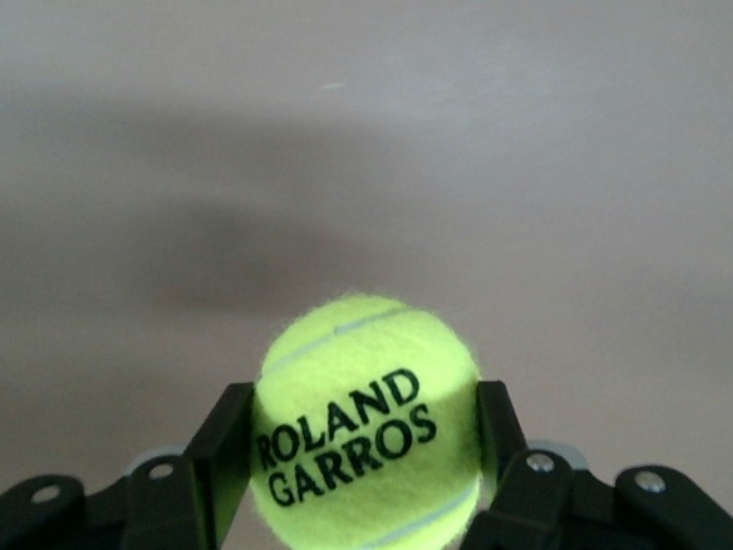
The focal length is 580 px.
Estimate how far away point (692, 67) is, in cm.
38.5
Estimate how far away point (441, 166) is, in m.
0.384
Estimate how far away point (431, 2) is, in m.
0.369
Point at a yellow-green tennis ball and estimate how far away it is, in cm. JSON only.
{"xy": [365, 443], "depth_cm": 12.9}
